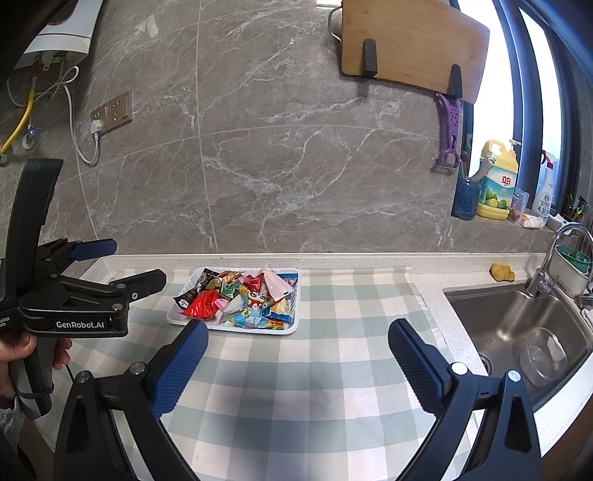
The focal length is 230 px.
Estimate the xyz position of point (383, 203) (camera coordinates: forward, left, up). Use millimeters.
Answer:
(492, -200, 123)

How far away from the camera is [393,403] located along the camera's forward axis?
278 millimetres

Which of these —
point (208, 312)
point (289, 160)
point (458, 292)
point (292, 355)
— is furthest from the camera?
point (458, 292)

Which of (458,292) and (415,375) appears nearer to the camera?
(415,375)

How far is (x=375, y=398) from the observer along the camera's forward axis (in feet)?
0.955

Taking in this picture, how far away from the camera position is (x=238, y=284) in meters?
0.474

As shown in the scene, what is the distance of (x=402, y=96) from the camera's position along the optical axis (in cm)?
36.0

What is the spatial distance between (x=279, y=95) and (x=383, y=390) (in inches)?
22.71

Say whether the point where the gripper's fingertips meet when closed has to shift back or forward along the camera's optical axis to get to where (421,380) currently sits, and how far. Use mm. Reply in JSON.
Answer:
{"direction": "back", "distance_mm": 55}

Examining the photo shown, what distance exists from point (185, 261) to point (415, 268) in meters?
0.632

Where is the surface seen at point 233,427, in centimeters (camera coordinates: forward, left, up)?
(25.5, 9.5, -25.4)

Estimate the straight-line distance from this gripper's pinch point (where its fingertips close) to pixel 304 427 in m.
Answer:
0.248

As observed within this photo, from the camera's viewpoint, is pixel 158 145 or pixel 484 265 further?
pixel 484 265

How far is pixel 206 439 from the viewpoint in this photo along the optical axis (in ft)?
0.757

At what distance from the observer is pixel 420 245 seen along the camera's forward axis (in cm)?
54.6

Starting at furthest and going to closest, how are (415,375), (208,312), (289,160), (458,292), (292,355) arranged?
(458,292) → (289,160) → (208,312) → (292,355) → (415,375)

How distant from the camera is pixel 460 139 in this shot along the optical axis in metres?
0.371

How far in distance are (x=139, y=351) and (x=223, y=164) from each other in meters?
0.444

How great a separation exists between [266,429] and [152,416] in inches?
11.43

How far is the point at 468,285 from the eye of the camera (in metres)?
0.522

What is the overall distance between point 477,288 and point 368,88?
0.618 m

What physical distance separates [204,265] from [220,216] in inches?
5.88

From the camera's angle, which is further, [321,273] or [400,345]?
[321,273]

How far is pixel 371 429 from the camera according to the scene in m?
0.246

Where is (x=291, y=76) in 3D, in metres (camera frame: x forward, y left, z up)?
(0.352, 0.012, 0.362)

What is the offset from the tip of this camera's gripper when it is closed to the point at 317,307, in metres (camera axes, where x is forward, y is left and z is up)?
(0.353, -0.043, -0.075)

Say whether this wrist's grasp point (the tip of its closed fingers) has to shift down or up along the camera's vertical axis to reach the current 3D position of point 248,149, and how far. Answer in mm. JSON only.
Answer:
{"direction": "up", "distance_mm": 262}
